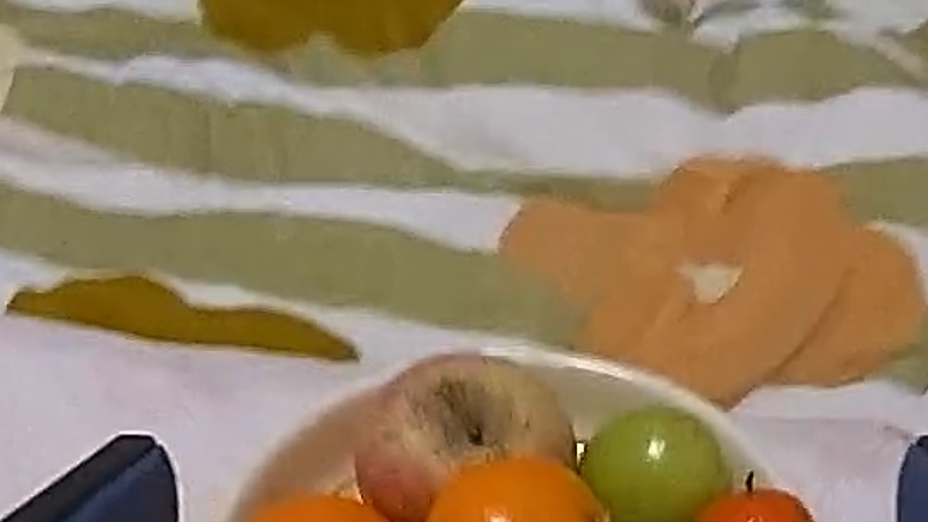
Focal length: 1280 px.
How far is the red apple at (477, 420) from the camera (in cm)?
41.9
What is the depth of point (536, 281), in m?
0.826
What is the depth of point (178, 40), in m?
1.061
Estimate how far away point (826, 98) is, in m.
0.945
